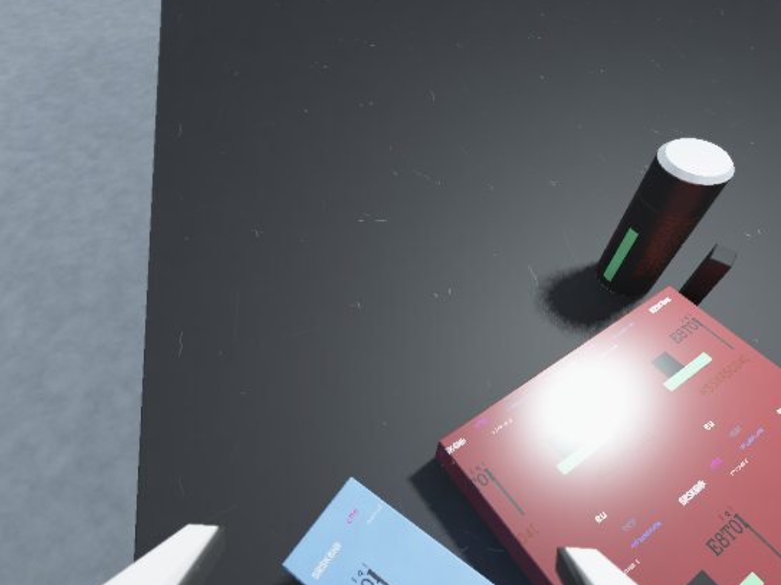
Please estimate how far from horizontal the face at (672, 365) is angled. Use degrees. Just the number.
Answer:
0
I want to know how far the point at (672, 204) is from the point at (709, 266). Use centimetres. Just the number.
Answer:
7.9
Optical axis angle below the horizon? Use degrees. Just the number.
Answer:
50
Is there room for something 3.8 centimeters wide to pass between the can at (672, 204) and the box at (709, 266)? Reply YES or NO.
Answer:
NO
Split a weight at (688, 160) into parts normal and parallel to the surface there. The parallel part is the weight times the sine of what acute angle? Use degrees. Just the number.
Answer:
0
